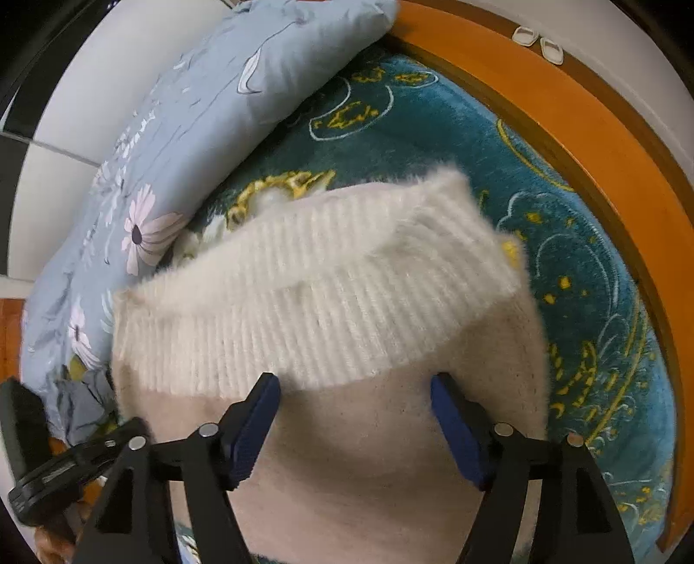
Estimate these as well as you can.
Where along the depth axis is pixel (256, 443), counting from the camera? Answer in a sentence.
=> From the viewpoint of this photo, pixel (256, 443) is 0.082 m away.
Where along the depth axis is pixel (151, 163), counting from the camera? Answer in a sentence.
=> The distance between the lens and pixel (151, 163) is 0.276 m.
Is the gap between the camera and pixel (349, 330) smaller than 0.3 m?
=> Yep
Which is closest to the camera between pixel (256, 172) and pixel (569, 204)? Answer in a sentence.
=> The nearer to the camera, of pixel (256, 172) and pixel (569, 204), is pixel (569, 204).
Measure the straight-line distance from pixel (256, 443) to pixel (569, 204). Answer in a sentence.
=> As the crow flies, pixel (256, 443) to pixel (569, 204) is 0.257 m.
Camera-to-pixel (380, 278) range? Answer in a sentence.
=> Pixel (380, 278) sits 0.116 m from the camera.
Is pixel (318, 397) out past 0.2 m from the camera?
=> Nope
